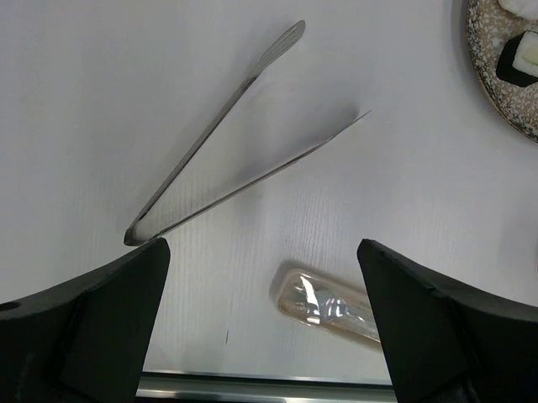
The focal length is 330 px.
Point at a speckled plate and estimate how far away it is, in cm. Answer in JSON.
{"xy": [492, 25], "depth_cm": 33.5}
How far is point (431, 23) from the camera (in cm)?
33.8
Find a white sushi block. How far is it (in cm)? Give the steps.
Position in the image: (525, 60)
Edge pixels: (524, 33), (524, 72)
Size in pixels = 72 - 33 = 39 px
Real size ≈ 3.9 cm
Distance from the camera = focal length * real size / size in pixels = 330 * 3.9 / 39 = 33.0 cm
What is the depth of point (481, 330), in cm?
6.7
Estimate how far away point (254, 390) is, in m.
0.357
